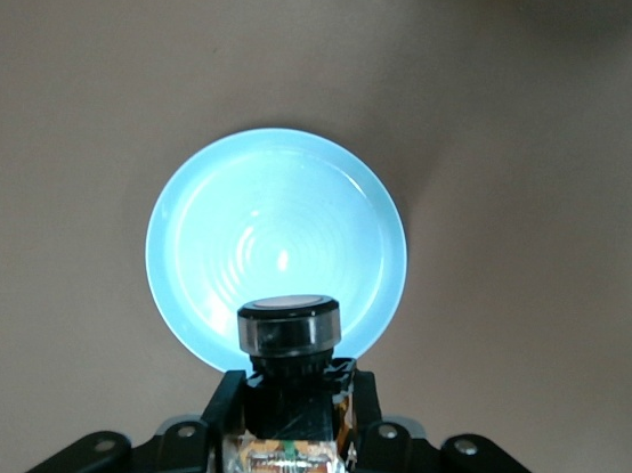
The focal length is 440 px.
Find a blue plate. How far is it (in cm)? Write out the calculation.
Pixel: (277, 233)
Endpoints: (146, 263), (403, 231)
Size in the image = sqrt((403 - 146)^2 + (263 - 231)^2) = 259 px
Actual size: about 18.4 cm
Distance from the camera = focal length * actual size / size in the image = 440 * 18.4 / 259 = 31.3 cm
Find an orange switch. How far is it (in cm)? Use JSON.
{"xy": [288, 328], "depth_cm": 13.6}
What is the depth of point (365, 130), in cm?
31.7
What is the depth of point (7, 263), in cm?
32.8
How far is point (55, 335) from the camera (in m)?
0.339
